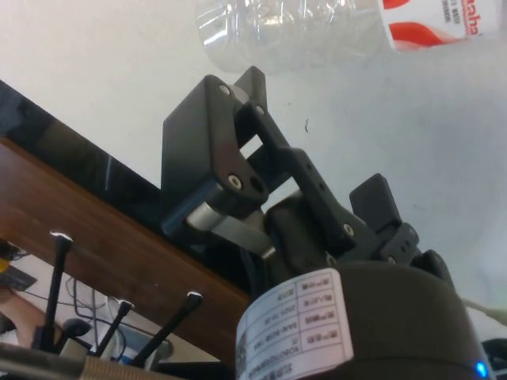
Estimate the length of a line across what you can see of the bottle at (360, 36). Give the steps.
True size ≈ 16.1 cm
Edge pixels: (200, 36), (476, 36)
Size in pixels = 476 − 200 = 276 px
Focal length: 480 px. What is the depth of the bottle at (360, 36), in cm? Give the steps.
Distance = focal length × true size / size in pixels = 480 × 16.1 / 276 = 28.0 cm
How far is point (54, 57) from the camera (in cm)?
42.8
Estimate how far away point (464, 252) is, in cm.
45.9
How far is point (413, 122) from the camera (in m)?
0.36
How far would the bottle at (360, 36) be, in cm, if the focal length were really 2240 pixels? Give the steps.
Distance = focal length × true size / size in pixels = 2240 × 16.1 / 276 = 130.7 cm
